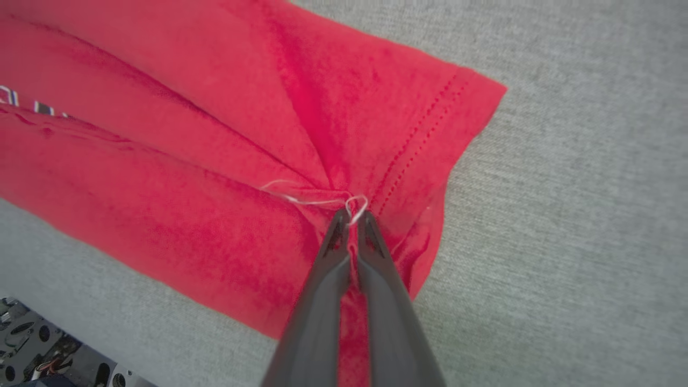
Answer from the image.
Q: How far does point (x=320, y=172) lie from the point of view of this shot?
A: It's 105 millimeters away.
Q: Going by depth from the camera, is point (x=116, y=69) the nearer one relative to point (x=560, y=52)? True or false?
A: False
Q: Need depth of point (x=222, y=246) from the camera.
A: It's about 116 millimeters away.
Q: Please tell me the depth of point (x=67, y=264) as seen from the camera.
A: Close to 135 millimeters.
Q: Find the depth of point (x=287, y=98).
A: Maybe 110 millimeters.
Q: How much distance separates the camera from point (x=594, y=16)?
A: Roughly 94 millimeters.
